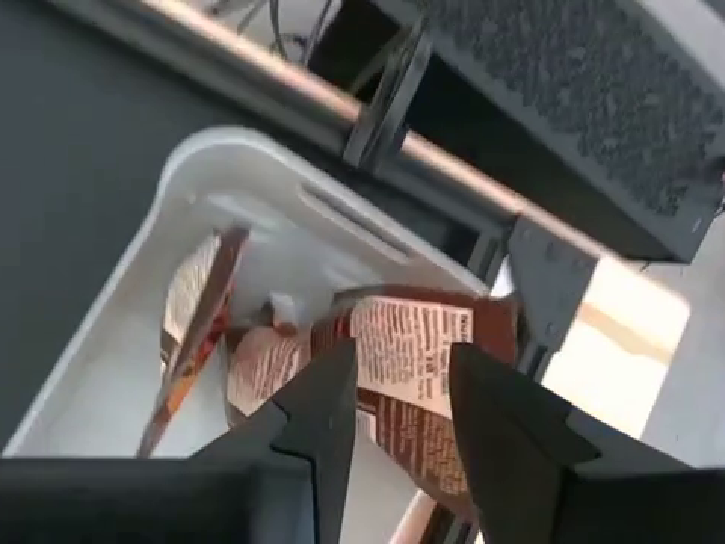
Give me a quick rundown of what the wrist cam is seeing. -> The dark gripper jaws are at the bottom of the view, over a pale plastic bin holding a few brown packets with printed labels. A metal frame rail runs diagonally past the bin, with some cables at the top. The image is a bit blurry.
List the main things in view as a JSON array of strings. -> ["pale plastic bin", "brown printed packets", "dark gripper jaws", "metal frame rail", "cables"]
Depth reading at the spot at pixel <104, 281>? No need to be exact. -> That's 222 millimeters.
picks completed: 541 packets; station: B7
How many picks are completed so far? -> 541 packets
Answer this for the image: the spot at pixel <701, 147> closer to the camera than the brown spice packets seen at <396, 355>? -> No.
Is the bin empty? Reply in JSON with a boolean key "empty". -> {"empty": false}
